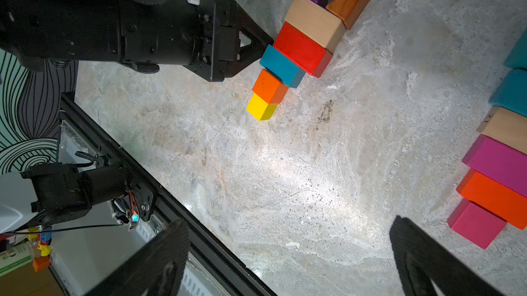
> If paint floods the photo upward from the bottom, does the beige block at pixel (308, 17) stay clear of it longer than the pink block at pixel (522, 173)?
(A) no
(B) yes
B
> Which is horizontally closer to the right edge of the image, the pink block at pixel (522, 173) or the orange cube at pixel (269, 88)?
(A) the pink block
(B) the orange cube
A
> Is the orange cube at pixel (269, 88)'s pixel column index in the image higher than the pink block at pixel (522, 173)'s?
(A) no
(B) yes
A
